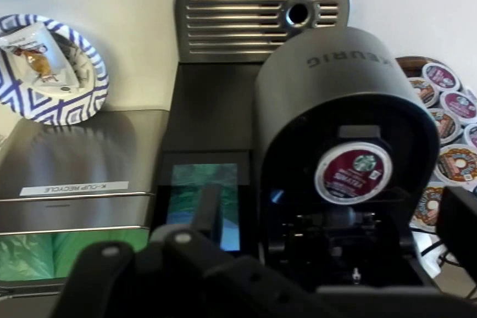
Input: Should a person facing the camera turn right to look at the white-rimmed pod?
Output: No
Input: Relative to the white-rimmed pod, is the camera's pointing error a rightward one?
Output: No
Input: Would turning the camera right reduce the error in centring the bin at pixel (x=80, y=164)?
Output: No
